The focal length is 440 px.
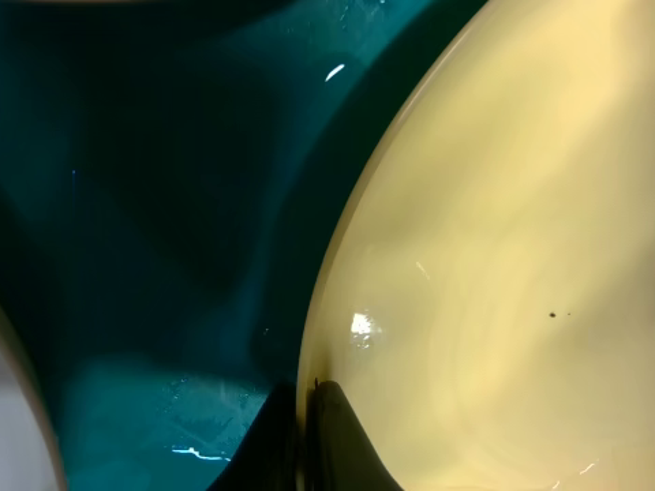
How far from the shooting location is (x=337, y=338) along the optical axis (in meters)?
0.096

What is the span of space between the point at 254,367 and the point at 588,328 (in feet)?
0.284

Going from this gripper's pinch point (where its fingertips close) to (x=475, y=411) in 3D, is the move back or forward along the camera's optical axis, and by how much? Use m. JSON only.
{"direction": "forward", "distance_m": 0.023}

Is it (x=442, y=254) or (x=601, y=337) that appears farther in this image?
(x=601, y=337)

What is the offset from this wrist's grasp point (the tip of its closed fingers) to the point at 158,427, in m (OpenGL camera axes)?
(-0.032, -0.007, -0.002)

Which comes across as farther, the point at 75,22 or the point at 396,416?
the point at 396,416

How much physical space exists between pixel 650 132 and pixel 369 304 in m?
0.073

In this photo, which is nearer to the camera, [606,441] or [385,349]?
[385,349]

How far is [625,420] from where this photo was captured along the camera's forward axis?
0.134 meters

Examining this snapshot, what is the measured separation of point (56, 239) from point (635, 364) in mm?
148

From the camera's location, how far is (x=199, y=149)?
7.8 cm

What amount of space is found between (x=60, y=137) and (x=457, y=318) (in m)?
0.090

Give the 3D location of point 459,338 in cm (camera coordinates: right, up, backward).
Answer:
(3.1, -2.2, -10.7)

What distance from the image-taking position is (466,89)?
87 millimetres

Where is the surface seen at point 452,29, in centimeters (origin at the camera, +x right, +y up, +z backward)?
(2.3, 4.0, -8.3)

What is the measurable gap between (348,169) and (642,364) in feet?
0.346

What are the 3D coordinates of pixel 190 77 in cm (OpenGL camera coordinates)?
(-2.3, 2.8, -7.4)

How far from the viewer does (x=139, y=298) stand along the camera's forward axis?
0.086 metres

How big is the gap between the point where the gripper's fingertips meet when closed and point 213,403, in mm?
20

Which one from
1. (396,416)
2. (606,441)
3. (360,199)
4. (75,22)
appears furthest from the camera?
(606,441)

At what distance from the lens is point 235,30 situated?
73 millimetres

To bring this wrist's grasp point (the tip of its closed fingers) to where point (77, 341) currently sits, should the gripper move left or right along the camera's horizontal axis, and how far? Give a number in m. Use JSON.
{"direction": "left", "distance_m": 0.045}

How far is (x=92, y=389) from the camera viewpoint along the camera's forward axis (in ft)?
0.297

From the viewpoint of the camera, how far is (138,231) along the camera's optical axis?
0.266 ft

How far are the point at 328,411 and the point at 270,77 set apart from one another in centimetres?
5.9

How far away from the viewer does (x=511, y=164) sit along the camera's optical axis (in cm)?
9.4

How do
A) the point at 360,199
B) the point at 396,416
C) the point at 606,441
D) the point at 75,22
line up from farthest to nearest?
1. the point at 606,441
2. the point at 396,416
3. the point at 360,199
4. the point at 75,22
